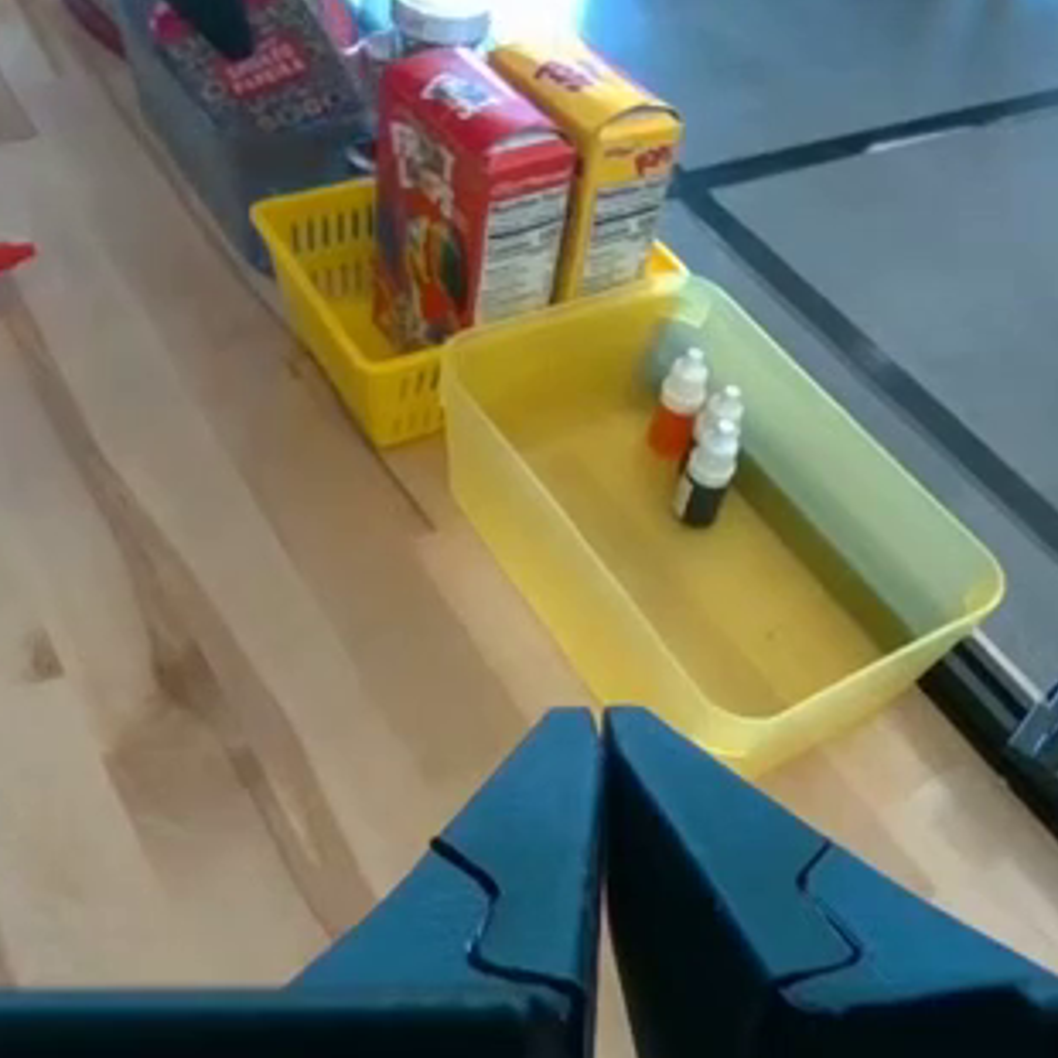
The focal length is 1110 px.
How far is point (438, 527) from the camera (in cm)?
43.2
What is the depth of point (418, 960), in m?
0.060
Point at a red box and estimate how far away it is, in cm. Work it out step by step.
Pixel: (472, 155)
Edges: (471, 321), (479, 58)
Size in pixels = √((479 − 471)² + (321 − 58)²) = 263 px
Actual size ≈ 9.3 cm
Depth = focal length × actual size ÷ size in pixels = 1110 × 9.3 ÷ 263 = 39.3 cm
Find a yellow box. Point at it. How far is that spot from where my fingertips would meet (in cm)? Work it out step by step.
Where the fingertips would meet: pixel (622, 765), depth ≈ 10.9 cm
Yellow box: pixel (616, 121), depth ≈ 39.4 cm
Ahead = object depth − fingertip depth = 39.4 − 10.9 = 28.5 cm
Right of the fingertips ≈ 2.6 cm
Down from the fingertips ≈ -18.1 cm
Straight-line distance = √(ahead² + right² + down²) = √(28.5² + 2.6² + (-18.1)²) = 33.9 cm
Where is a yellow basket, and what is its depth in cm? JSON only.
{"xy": [322, 223], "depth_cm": 46.7}
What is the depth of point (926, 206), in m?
2.211
